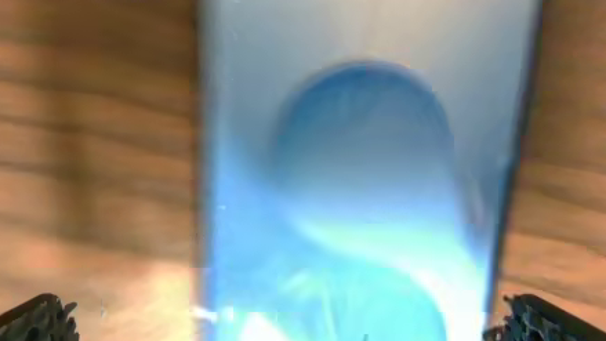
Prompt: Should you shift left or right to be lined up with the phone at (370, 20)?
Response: Right.

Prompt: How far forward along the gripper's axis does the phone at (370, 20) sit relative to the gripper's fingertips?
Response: 4.1 cm.

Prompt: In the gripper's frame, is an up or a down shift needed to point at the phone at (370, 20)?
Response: Up.

